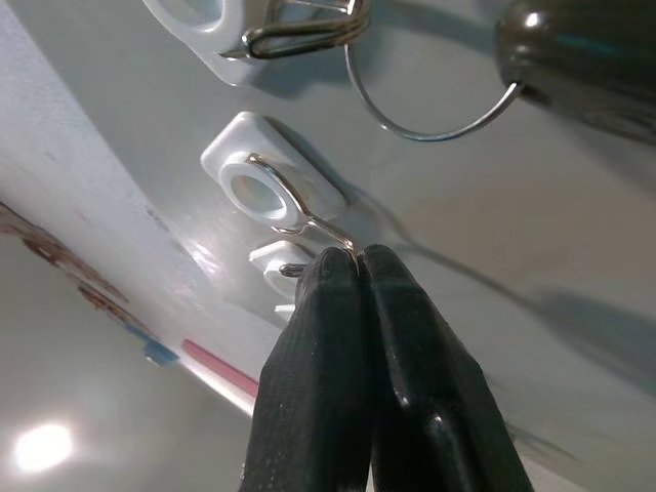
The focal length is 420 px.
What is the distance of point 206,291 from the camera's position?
0.34m

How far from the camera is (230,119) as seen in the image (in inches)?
4.88

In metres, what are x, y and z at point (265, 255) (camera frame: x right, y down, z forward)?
(-0.026, 0.006, 0.180)

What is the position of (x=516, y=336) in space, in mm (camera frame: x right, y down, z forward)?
(63, 31, 137)

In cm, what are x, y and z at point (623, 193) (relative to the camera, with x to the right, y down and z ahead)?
(5.3, -0.9, 7.4)

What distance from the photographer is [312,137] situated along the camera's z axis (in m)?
0.11

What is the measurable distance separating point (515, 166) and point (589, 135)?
1.4cm

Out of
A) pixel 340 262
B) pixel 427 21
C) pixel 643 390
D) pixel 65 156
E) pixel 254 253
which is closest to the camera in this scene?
pixel 427 21

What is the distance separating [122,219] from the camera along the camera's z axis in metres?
0.31

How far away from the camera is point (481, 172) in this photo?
86 mm

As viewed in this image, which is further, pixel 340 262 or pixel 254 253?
pixel 254 253

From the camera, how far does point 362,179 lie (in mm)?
113

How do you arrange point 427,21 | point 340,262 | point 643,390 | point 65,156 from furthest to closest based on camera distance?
point 65,156, point 643,390, point 340,262, point 427,21

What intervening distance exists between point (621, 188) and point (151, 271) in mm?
405

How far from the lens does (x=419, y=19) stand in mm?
70

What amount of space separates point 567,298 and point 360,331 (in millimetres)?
71

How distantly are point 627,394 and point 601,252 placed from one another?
2.78 inches

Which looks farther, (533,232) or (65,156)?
(65,156)

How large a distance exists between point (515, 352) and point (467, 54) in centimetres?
11.2

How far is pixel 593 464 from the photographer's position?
0.639ft

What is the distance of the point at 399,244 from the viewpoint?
0.423ft

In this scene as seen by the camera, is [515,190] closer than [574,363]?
Yes

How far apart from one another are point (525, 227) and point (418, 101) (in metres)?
0.04
